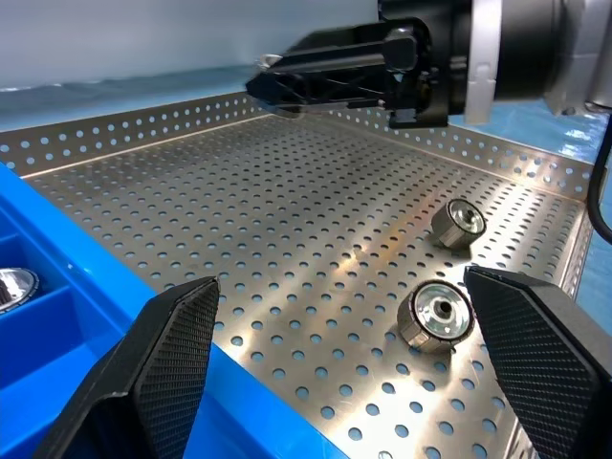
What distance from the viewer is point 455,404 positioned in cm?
19.1

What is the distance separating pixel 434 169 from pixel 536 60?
305mm

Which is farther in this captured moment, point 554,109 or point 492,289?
point 554,109

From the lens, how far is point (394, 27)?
148 mm

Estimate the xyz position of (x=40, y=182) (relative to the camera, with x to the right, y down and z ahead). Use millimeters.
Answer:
(-232, -43, 326)

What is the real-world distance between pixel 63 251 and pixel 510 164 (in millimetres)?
438

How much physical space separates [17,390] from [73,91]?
482 mm

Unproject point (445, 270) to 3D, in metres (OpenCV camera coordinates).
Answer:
(0.103, 0.028, 0.280)

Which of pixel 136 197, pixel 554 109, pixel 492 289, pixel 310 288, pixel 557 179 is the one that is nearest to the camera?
pixel 492 289

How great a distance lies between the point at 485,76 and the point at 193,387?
5.75 inches

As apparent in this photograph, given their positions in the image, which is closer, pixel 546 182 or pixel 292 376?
pixel 292 376

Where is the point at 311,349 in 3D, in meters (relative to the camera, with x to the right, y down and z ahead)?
(0.003, 0.065, 0.208)

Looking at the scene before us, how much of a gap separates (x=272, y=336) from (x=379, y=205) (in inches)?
7.22

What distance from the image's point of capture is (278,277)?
253 mm

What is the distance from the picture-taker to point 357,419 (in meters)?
0.178

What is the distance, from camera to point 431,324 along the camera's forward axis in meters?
0.203

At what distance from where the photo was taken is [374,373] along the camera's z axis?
0.199m

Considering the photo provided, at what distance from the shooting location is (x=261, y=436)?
100 millimetres

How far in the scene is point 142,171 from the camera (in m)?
0.358

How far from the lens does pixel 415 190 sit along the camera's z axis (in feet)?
1.264

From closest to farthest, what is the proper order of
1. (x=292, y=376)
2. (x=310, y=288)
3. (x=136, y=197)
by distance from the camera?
1. (x=292, y=376)
2. (x=310, y=288)
3. (x=136, y=197)

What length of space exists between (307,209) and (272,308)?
12.3 cm

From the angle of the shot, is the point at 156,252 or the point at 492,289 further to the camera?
the point at 156,252
